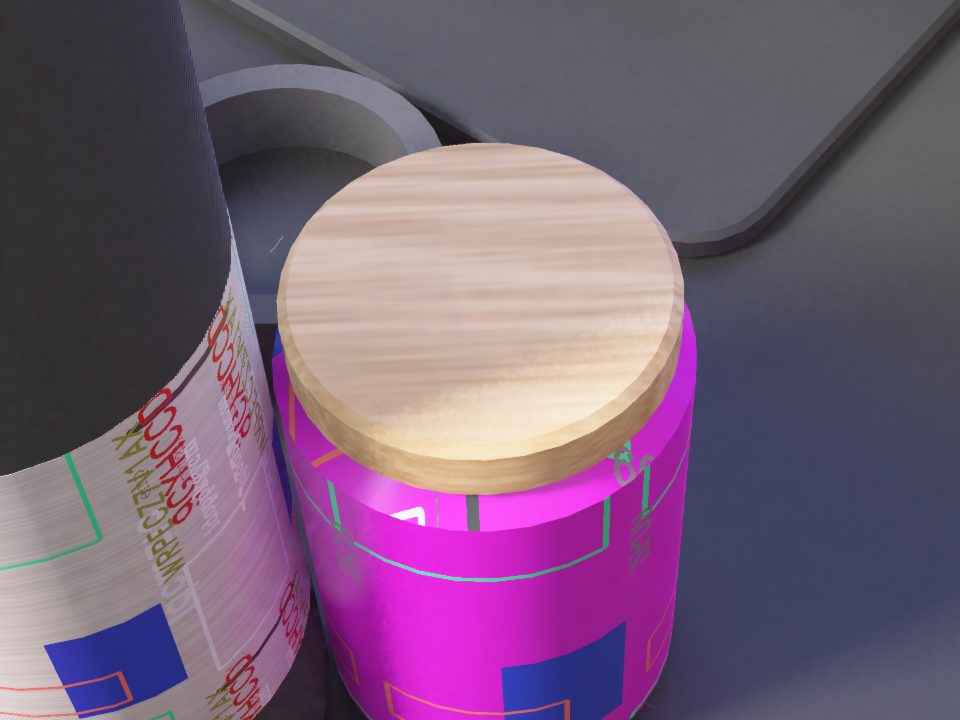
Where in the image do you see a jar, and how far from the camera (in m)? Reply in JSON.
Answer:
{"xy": [489, 433], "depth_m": 0.311}

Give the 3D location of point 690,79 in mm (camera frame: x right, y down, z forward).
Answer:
(62, -82, 530)

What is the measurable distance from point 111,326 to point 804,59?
31.5 centimetres

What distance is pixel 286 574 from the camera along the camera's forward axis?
36.8cm

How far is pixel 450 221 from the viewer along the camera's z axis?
1.118 ft

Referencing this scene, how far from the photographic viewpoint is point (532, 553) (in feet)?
1.084

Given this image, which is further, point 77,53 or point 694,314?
point 694,314

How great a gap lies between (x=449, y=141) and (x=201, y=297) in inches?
9.90

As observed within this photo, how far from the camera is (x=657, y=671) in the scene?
0.412 metres

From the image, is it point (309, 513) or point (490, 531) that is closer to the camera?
point (490, 531)

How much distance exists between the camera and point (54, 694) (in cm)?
33.6

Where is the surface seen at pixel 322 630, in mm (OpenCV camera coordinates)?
(-37, 63, 421)

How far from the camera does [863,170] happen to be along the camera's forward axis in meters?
0.519

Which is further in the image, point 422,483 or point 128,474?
point 422,483

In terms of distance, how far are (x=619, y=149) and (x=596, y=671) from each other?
7.29 inches

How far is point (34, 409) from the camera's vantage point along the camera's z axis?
27.0 cm

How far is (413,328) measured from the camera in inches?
12.82

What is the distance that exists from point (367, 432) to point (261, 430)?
1.16 inches
